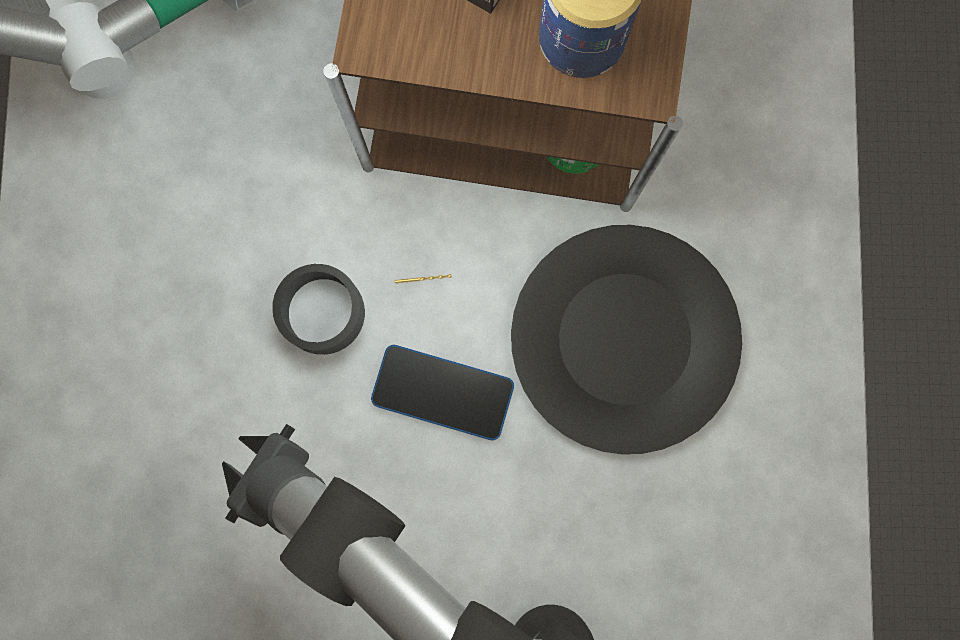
1. i need the depth for the phone seen at (442, 392)
(Unit: mm)
About 1111 mm.
2. camera to the plate seen at (626, 339) distance pls
(Unit: mm)
About 1123 mm.
3. Tell me which of the surface at (388, 512) and the surface at (623, 533) sits nearer to the lens.
The surface at (388, 512).
4. Find the depth of the surface at (238, 117). (Unit: mm)
About 1160 mm.
5. Find the distance between the surface at (656, 333) and the camera. (Unit: mm)
About 1124 mm.
6. How far off is the surface at (97, 327) from whoever took this picture? (Unit: mm)
About 1128 mm.
